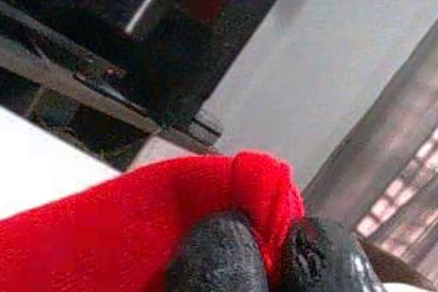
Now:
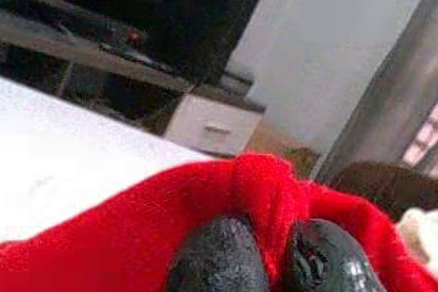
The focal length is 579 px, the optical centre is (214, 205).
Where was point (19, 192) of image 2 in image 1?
out of view
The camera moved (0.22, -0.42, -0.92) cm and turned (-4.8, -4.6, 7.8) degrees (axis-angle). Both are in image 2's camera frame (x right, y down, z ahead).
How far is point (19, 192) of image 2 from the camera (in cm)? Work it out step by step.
Same point in image 1: out of view, so can't triangulate
Estimated depth: about 39.0 cm
